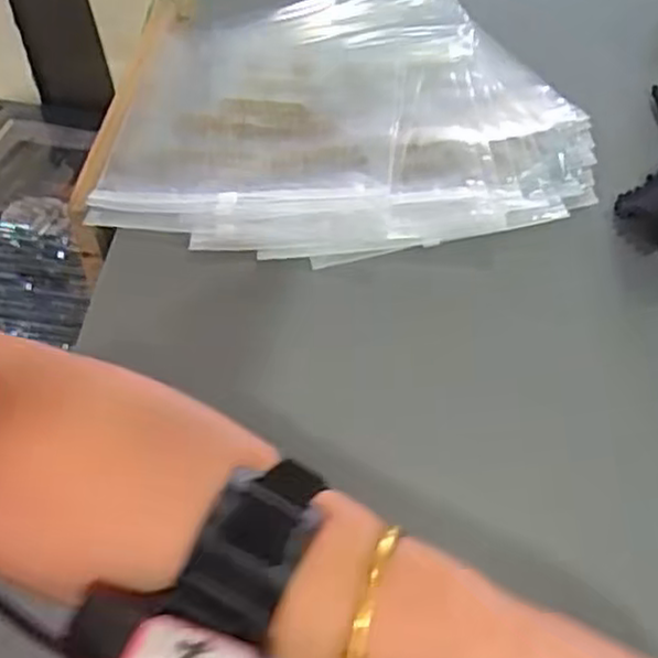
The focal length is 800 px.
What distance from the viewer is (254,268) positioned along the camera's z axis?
1.639 ft

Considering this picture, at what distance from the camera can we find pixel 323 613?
0.29m

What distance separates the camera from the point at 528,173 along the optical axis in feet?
1.72

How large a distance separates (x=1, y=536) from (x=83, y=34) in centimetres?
59.6

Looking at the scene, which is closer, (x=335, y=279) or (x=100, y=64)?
(x=335, y=279)

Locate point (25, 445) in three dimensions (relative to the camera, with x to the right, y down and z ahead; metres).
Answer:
(-0.106, 0.040, 0.286)

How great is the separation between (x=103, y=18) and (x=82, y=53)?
0.05 metres

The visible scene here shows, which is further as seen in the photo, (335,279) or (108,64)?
(108,64)

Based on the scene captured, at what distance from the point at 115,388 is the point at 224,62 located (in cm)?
38.0

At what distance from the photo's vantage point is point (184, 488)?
284mm

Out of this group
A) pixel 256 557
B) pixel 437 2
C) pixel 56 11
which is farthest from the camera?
pixel 56 11

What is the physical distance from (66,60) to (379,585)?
0.67m

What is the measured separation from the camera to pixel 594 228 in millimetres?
517

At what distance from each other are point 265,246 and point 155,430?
0.725 ft

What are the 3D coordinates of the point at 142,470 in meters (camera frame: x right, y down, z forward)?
(-0.065, 0.048, 0.286)

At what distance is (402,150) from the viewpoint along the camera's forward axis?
0.54 metres

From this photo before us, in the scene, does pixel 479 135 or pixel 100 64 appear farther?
pixel 100 64

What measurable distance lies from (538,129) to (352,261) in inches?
6.81

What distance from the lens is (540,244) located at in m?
0.51

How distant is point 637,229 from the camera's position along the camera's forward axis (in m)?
0.51

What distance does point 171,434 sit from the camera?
29.6cm

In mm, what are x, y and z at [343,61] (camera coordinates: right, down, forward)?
(11, -208, 603)

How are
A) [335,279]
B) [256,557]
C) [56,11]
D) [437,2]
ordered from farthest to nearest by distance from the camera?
1. [56,11]
2. [437,2]
3. [335,279]
4. [256,557]
